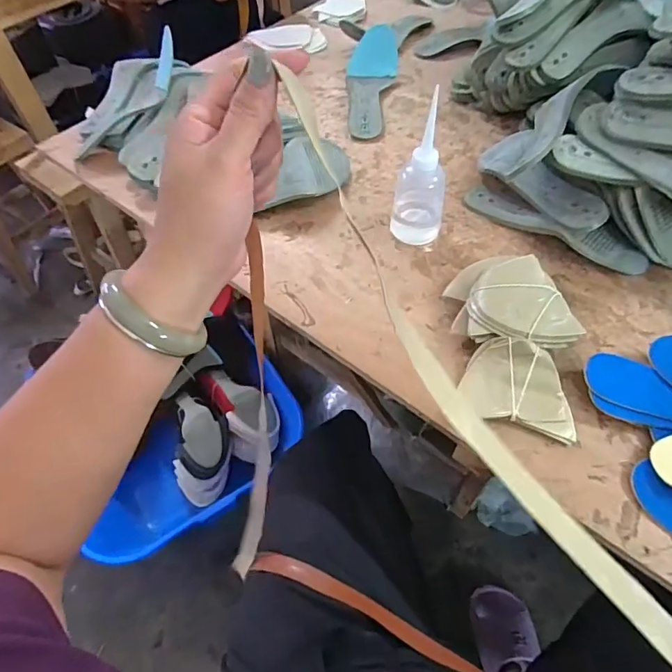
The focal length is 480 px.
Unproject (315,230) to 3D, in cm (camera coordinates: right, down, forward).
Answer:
(-2.8, -14.2, 64.5)

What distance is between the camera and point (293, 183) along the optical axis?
0.629 metres

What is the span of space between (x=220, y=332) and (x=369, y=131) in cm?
62.1

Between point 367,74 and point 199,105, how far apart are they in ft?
2.238

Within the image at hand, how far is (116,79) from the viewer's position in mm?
810

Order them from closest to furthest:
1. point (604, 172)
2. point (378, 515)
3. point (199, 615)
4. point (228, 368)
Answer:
point (604, 172)
point (378, 515)
point (199, 615)
point (228, 368)

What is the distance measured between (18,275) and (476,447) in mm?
1663

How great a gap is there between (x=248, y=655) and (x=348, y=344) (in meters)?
0.346

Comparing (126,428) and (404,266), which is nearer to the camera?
(126,428)

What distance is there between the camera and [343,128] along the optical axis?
779mm

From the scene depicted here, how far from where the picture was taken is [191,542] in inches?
41.46

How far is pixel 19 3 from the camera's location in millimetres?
1255

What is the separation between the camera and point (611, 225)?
1.888 ft

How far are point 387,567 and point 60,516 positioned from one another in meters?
0.394

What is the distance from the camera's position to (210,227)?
0.270m

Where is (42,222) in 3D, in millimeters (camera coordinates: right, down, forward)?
(-968, -373, 1582)

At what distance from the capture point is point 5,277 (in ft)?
5.274

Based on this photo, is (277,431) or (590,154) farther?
(277,431)

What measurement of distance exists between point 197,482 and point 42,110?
1.129 meters

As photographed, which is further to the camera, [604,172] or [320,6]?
[320,6]

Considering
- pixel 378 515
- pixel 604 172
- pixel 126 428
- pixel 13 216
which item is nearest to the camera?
pixel 126 428

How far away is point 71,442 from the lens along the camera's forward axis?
0.928ft

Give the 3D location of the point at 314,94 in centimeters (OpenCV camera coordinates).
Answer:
(-3.9, -42.9, 85.1)
